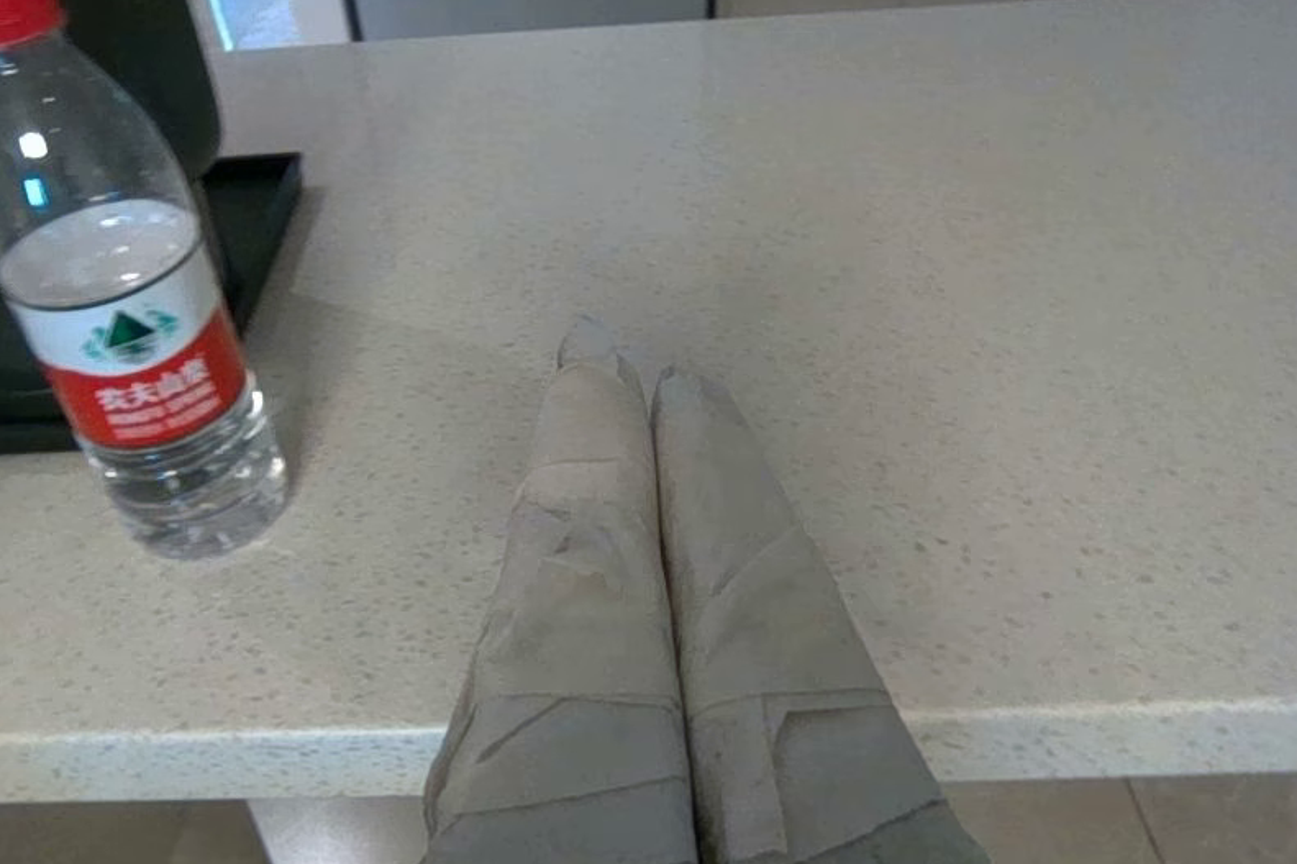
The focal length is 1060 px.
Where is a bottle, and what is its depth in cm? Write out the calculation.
Position in the image: (72, 194)
Endpoints: (4, 294), (191, 195)
Size in the image = sqrt((191 - 4)^2 + (294 - 195)^2) = 212 px
Physical size: about 6.2 cm
Distance from the camera = focal length * physical size / size in the image = 1060 * 6.2 / 212 = 31.0 cm
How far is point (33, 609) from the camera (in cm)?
37.9
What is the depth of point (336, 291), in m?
0.512
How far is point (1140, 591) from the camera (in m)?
0.343
